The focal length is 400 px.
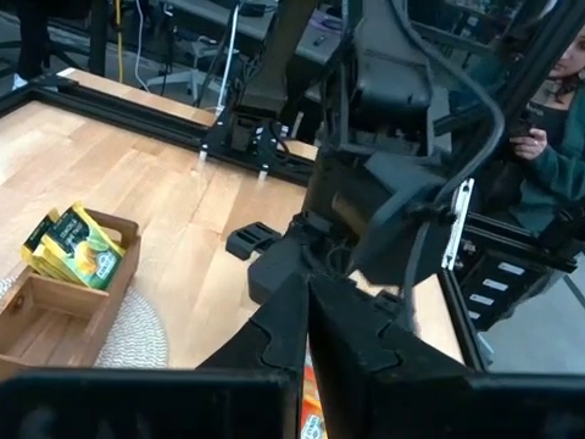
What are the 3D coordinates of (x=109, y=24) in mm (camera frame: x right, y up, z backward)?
(-1059, 1122, -2194)

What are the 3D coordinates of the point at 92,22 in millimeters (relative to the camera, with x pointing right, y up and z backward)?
(-1047, 1029, -1977)

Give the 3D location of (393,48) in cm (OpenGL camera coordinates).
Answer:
(7.2, 12.4, -29.3)

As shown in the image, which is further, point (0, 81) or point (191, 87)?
point (191, 87)

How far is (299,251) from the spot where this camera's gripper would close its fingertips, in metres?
0.210

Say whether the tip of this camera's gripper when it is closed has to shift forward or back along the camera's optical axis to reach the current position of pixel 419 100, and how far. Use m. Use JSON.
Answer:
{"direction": "forward", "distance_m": 0.175}

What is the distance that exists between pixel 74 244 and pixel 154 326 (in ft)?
0.360

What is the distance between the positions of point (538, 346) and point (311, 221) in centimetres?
211.8

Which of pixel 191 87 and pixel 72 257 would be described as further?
pixel 191 87

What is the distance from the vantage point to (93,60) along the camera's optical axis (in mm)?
2076

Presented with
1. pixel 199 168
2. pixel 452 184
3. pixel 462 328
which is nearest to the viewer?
pixel 452 184

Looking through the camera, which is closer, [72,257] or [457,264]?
[72,257]

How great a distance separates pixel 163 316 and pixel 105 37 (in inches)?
85.04

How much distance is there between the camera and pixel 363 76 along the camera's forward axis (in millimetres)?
273

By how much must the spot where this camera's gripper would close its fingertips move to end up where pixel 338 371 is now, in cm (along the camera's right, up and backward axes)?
(0.7, -0.6, 4.1)

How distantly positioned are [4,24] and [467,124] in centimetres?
345.4

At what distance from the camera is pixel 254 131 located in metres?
0.660

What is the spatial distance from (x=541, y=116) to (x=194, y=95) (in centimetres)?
212.3

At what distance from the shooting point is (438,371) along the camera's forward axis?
0.193 ft

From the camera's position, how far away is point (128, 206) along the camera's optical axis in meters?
0.512

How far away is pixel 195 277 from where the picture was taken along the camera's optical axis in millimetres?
454

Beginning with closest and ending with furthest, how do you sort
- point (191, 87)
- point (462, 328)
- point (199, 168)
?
1. point (462, 328)
2. point (199, 168)
3. point (191, 87)

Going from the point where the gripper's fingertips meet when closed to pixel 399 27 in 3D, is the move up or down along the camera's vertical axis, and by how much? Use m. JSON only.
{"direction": "up", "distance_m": 0.164}

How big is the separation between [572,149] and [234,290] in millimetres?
1279

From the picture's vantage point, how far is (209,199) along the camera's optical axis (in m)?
0.587

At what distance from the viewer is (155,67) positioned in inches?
117.30

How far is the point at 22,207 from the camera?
17.61 inches
